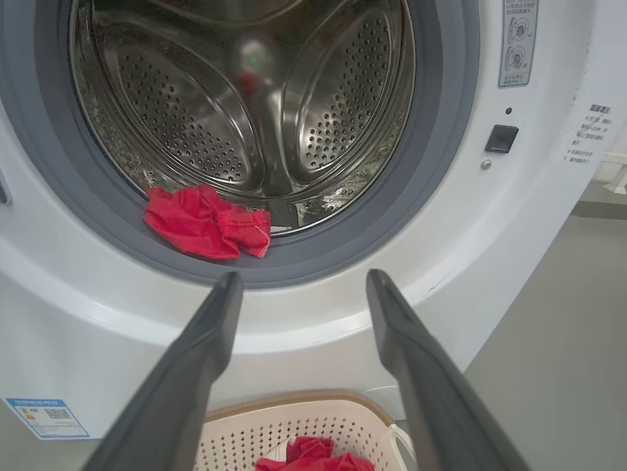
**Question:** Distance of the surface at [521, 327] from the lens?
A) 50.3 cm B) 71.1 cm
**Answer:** B)

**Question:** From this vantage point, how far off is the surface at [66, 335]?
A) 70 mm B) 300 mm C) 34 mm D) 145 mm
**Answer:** B)

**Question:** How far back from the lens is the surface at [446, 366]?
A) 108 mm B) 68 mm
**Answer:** B)

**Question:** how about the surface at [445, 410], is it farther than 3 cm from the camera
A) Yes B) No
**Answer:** A)

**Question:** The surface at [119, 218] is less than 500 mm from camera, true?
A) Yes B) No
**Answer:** A)

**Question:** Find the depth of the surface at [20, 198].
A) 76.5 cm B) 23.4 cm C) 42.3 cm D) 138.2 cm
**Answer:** B)

